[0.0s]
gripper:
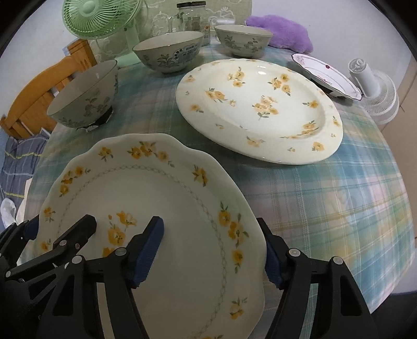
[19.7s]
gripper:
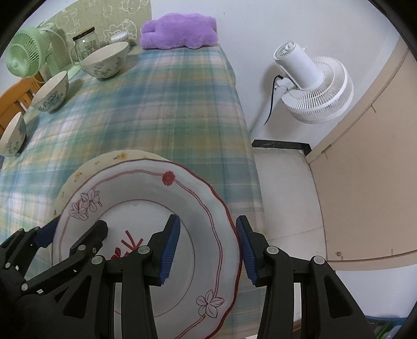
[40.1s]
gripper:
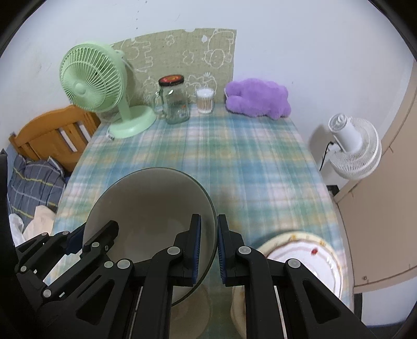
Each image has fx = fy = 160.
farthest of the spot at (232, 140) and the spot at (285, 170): spot at (232, 140)
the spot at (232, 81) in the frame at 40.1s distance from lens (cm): 45.6
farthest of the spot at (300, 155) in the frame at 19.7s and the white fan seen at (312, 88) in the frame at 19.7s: spot at (300, 155) in the frame at 19.7s
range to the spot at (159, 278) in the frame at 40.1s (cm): 5.7
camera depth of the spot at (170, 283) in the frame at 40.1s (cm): 6.5
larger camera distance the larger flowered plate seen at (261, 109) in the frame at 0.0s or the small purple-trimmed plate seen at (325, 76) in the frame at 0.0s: small purple-trimmed plate
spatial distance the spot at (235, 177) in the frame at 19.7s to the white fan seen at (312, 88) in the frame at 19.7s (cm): 42.6
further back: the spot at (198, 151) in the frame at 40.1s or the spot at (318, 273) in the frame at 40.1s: spot at (198, 151) in the frame at 40.1s
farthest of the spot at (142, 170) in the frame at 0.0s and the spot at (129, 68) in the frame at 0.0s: spot at (129, 68) in the frame at 0.0s
